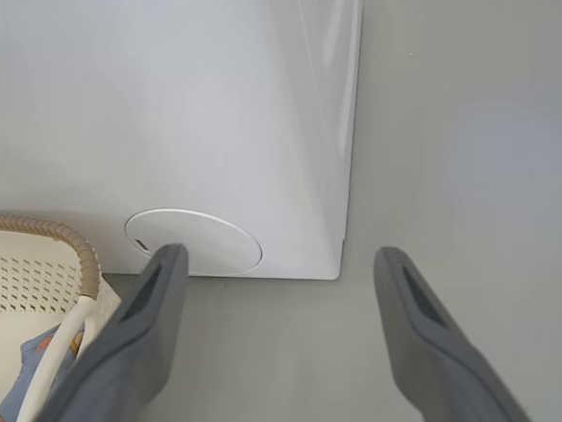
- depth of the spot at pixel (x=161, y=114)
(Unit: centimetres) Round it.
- 24 cm
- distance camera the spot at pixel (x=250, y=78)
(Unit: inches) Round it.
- 8 in
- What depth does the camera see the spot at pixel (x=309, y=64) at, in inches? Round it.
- 10 in
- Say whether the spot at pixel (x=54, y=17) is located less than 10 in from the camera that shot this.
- yes
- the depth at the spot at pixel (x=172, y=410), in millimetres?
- 381 mm
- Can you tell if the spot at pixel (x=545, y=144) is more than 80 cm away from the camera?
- no
